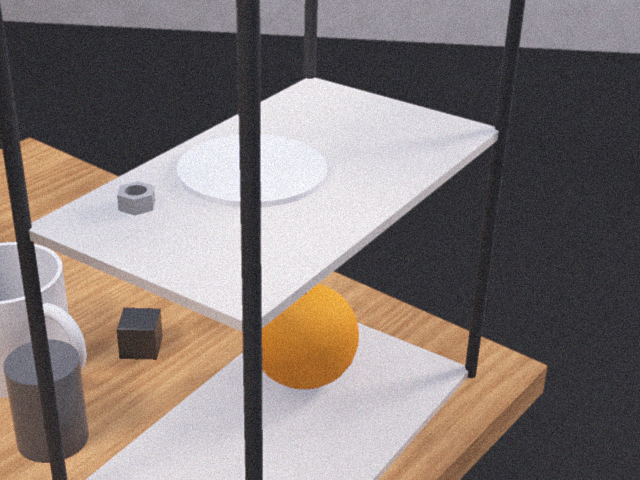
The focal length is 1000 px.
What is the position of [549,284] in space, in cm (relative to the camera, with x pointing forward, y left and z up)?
(243.1, -55.6, -10.8)

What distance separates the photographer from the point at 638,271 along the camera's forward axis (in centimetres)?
249.2

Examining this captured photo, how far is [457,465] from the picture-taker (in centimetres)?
69.7

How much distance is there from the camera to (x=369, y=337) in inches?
31.34

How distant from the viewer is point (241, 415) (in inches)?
28.03

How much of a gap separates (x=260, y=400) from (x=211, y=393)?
25.4 centimetres

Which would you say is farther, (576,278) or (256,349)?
(576,278)

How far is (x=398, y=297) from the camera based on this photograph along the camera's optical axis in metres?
2.367

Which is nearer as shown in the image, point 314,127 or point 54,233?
point 54,233

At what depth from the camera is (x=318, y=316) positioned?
0.700 meters

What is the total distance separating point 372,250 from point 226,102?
1.032 metres

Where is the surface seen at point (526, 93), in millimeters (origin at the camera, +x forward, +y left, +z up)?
(3475, -716, 508)

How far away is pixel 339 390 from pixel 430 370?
0.074 meters

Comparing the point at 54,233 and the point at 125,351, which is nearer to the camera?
the point at 54,233

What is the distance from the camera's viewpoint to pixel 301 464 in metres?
0.671

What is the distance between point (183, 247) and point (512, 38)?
0.832ft

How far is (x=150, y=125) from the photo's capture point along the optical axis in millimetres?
3169
